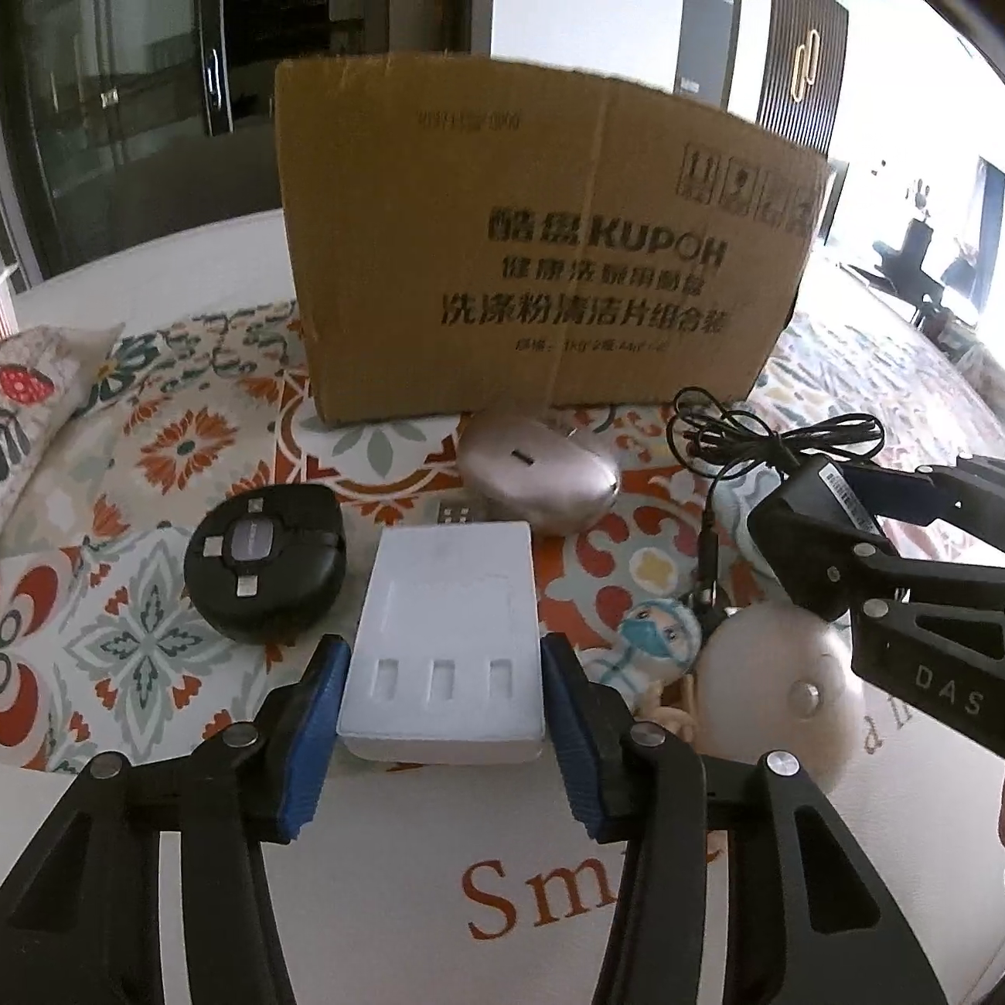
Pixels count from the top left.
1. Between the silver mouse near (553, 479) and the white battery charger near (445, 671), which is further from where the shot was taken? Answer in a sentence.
That would be the silver mouse.
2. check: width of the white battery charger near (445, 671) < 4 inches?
Yes.
